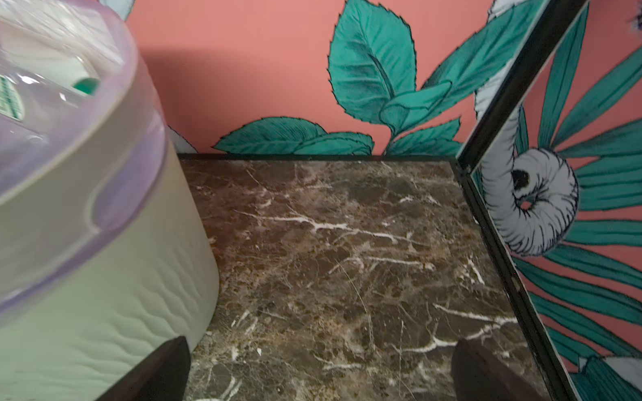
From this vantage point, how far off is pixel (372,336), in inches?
approx. 14.4 in
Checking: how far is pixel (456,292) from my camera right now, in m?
approx. 0.405 m
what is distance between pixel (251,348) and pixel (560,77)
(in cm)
approx. 56.7 cm
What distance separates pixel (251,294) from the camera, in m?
approx. 0.389 m
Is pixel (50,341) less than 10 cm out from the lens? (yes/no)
no
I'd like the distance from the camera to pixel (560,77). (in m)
approx. 0.405 m
